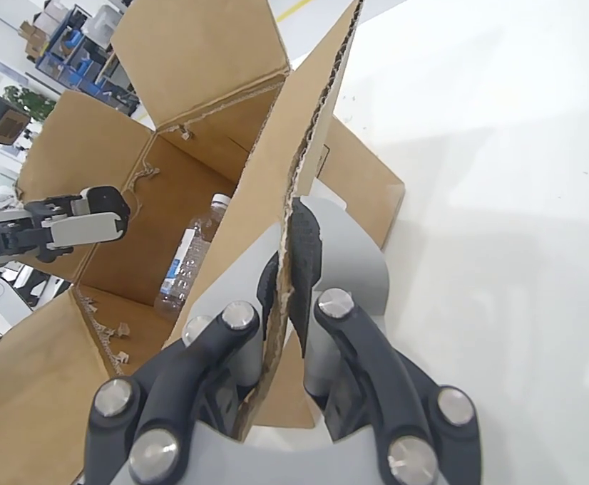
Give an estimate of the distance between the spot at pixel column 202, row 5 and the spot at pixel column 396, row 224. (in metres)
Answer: 0.245 m
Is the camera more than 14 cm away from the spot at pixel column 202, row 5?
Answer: Yes
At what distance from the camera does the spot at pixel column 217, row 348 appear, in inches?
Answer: 3.1 in
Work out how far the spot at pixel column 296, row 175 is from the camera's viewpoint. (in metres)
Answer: 0.129 m
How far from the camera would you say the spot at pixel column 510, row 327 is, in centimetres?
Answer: 21.7 cm
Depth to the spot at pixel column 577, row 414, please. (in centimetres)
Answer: 17.7 cm
